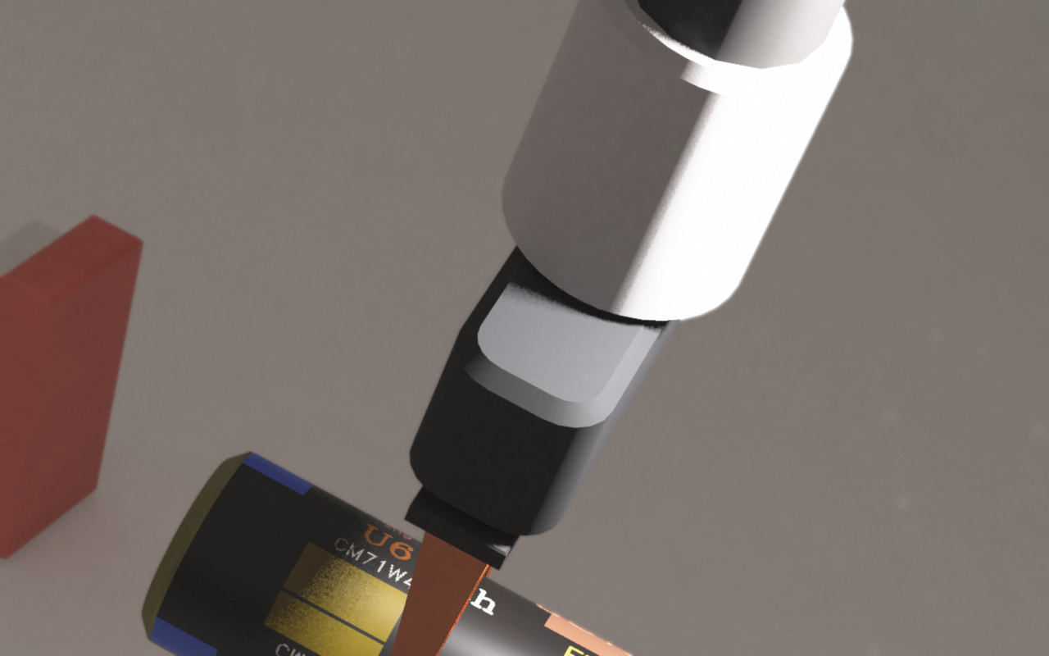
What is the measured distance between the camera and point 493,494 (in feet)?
2.55

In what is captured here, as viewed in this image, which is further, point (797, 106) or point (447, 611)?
point (447, 611)

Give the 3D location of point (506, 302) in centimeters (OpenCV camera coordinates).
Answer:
(-0.4, -0.5, 77.4)

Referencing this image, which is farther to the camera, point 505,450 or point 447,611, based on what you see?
point 447,611

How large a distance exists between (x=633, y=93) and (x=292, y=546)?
19.2 cm

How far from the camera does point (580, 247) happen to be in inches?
30.27

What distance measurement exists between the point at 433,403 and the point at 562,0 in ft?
7.64

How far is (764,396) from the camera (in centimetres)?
267.8

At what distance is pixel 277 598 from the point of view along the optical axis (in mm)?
882

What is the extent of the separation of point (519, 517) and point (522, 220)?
0.206 ft

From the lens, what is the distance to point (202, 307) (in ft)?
8.58

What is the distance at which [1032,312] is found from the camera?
2849 mm

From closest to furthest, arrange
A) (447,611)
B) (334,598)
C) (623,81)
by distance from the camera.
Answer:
(623,81) → (447,611) → (334,598)

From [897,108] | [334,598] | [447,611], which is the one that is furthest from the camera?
[897,108]

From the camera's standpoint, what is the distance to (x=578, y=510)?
2.52 meters

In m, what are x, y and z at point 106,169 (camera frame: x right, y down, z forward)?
(-0.310, -0.118, 2.733)

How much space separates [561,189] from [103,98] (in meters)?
2.08

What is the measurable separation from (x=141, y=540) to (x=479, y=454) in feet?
5.38

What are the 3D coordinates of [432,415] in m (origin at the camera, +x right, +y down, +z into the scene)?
(-0.019, 0.018, 0.777)

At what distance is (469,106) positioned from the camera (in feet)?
9.57

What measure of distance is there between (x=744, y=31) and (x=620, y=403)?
9.4cm

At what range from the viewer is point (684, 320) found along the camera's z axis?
8.977 ft
